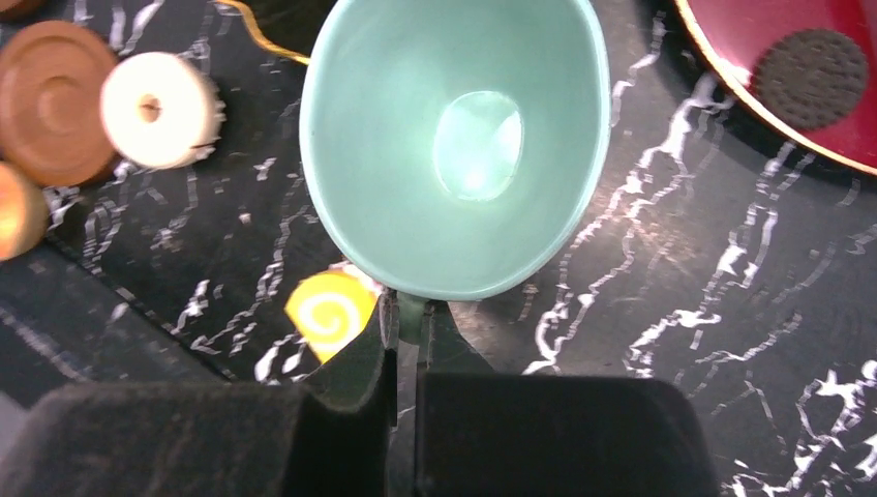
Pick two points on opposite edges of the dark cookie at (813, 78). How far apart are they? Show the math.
True size ≈ 4.9 cm
Endpoints: (777, 42), (848, 113)
Apparent size = √((848 − 777)² + (113 − 42)²) = 100 px
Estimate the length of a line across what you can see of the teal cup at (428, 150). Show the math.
True size ≈ 8.4 cm
Endpoints: (301, 150), (606, 150)
Apparent size = 606 − 301 = 305 px
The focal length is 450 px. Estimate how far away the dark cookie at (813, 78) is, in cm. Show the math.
Depth = focal length × true size ÷ apparent size = 450 × 4.9 ÷ 100 = 22.1 cm
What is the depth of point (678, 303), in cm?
25.0
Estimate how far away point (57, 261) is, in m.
0.322
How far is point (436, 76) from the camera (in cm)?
15.5
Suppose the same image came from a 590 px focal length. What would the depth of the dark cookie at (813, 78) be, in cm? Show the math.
Depth = focal length × true size ÷ apparent size = 590 × 4.9 ÷ 100 = 28.9 cm
